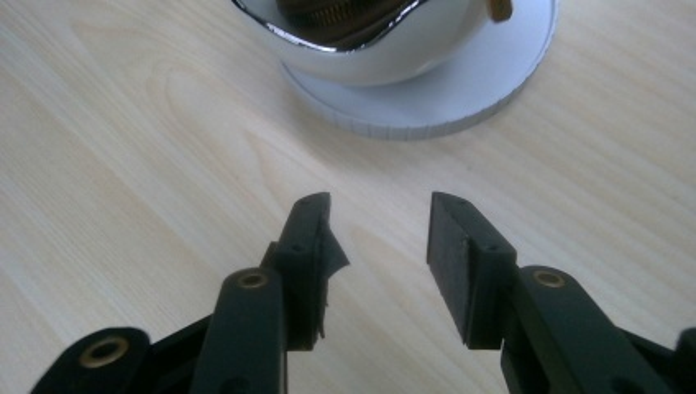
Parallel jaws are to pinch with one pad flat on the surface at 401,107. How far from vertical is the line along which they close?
About 18°

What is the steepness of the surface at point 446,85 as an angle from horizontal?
About 5°

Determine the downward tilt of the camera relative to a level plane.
About 74°

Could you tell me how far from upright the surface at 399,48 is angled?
About 5°

